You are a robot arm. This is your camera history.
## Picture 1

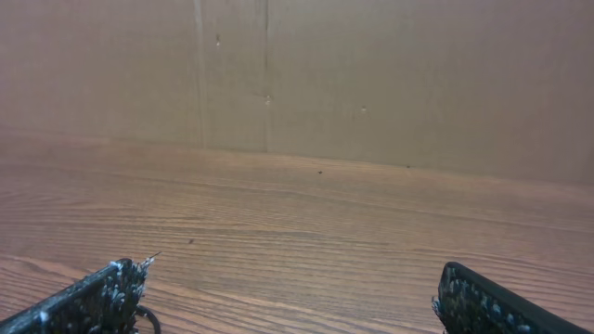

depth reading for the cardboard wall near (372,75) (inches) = 22.1
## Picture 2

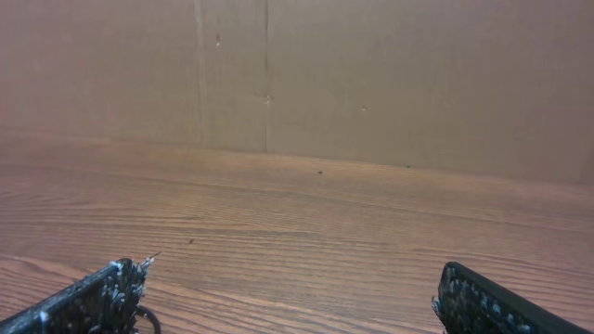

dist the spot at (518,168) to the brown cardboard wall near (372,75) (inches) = 13.1
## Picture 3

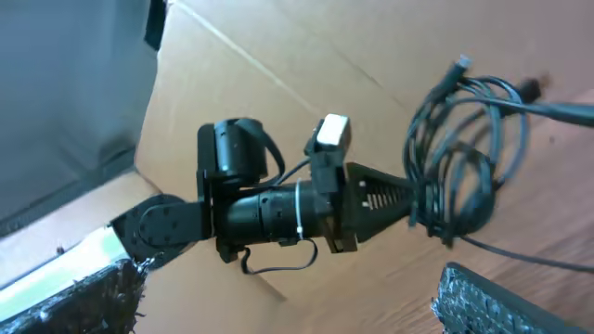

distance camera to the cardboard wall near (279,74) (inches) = 26.7
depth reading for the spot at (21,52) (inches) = 101.7
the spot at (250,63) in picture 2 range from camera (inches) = 23.3
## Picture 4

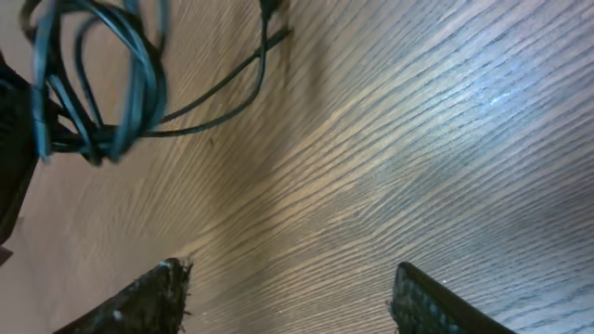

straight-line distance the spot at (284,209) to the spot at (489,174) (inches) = 6.4
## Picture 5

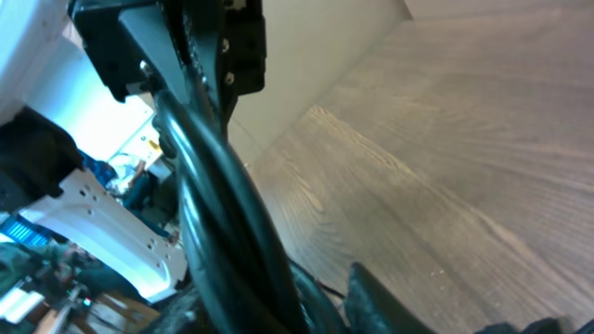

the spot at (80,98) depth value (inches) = 126.8
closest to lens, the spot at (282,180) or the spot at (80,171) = spot at (80,171)
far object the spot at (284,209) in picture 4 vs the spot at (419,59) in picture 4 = spot at (284,209) in picture 4
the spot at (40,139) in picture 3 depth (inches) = 121.3
